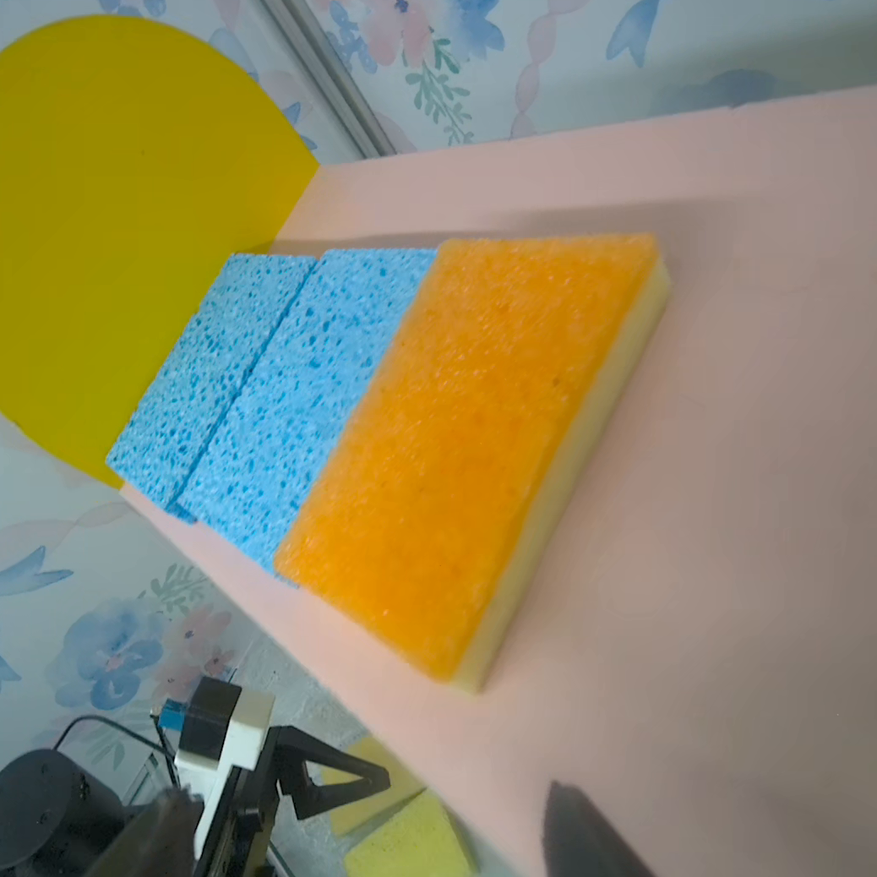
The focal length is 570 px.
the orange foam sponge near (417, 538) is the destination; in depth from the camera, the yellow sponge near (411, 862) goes closer
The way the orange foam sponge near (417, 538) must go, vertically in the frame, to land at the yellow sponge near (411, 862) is down.
